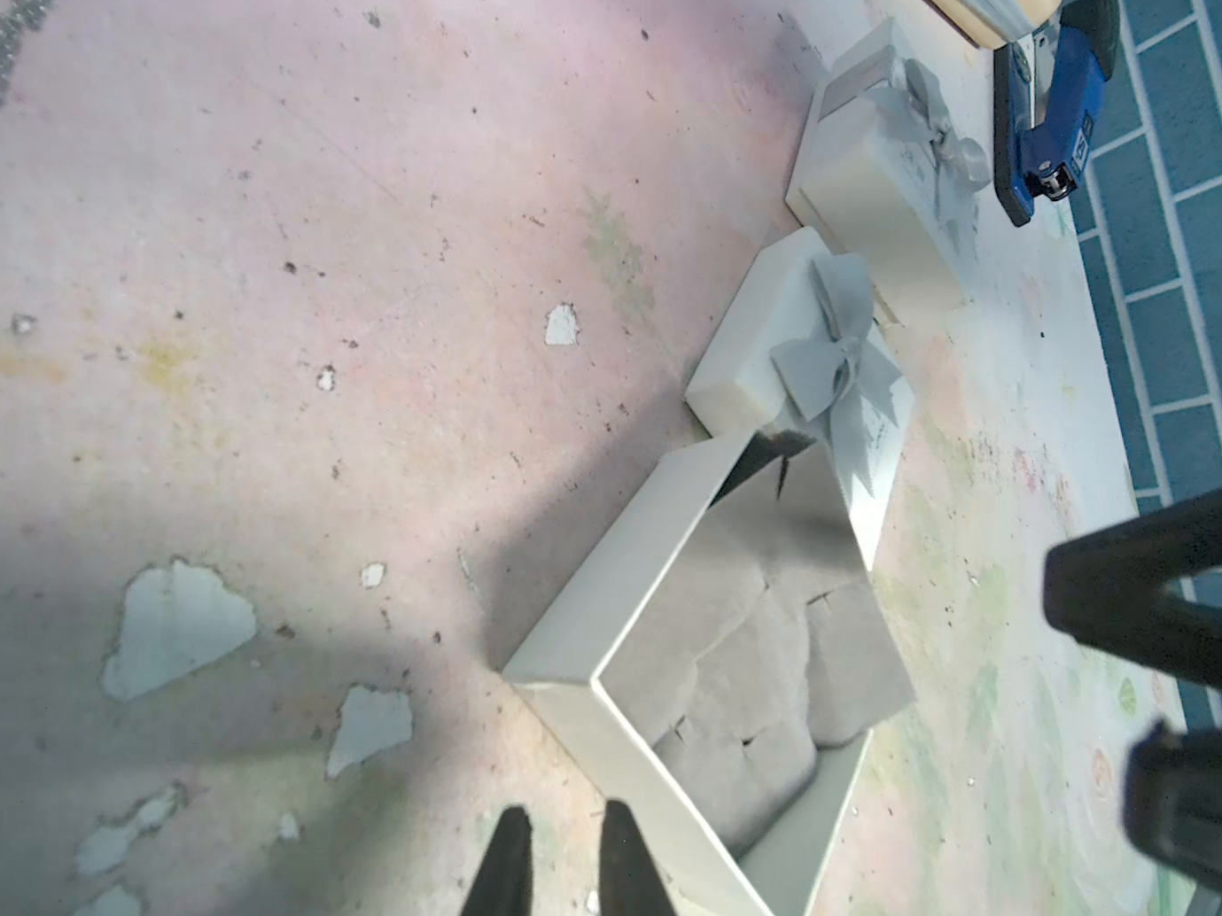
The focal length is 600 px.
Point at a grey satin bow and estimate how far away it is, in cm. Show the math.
Pixel: (922, 122)
Endpoints: (904, 87), (971, 202)
Size in pixels = √((971 - 904)² + (202 - 87)²) = 133 px
Physical size ≈ 4.9 cm
Distance from the camera = focal length · physical size / size in pixels = 600 · 4.9 / 133 = 22.1 cm
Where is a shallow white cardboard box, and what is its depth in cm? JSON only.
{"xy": [734, 392], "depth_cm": 15.3}
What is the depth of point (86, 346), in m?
0.089
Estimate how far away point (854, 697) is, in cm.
15.1
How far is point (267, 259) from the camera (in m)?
0.106
